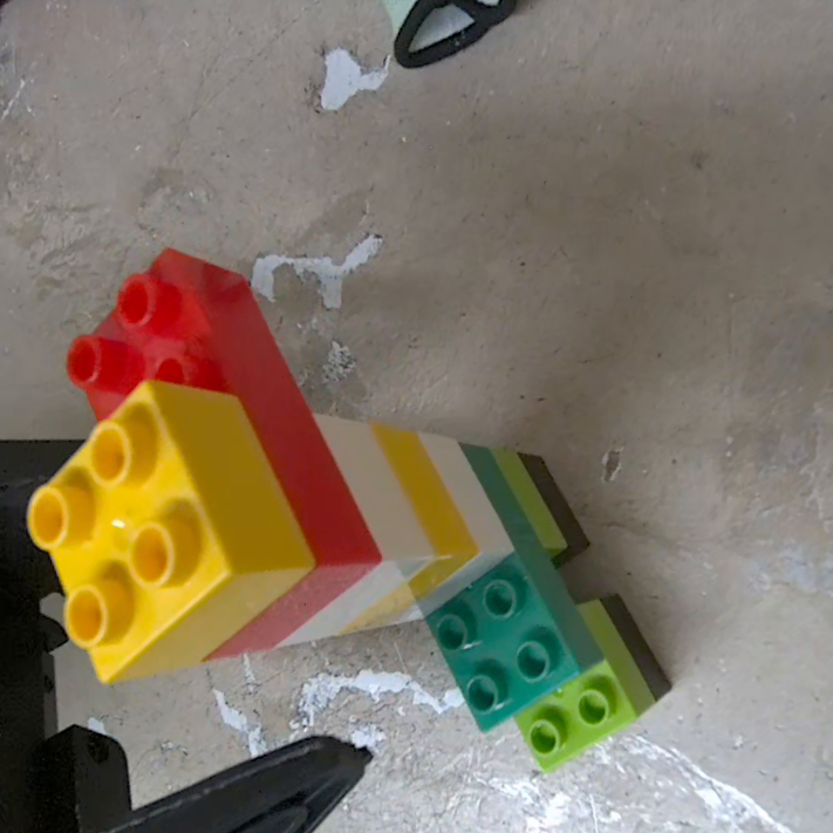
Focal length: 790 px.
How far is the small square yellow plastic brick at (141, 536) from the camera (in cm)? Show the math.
True size ≈ 3.6 cm
Endpoints: (58, 577), (273, 474)
Size in pixels = √((273 − 58)² + (577 − 474)²) = 238 px
Distance from the camera = focal length × true size ÷ size in pixels = 790 × 3.6 ÷ 238 = 11.9 cm
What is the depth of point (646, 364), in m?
0.24
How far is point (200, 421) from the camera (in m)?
0.12
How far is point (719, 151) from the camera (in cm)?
23.2
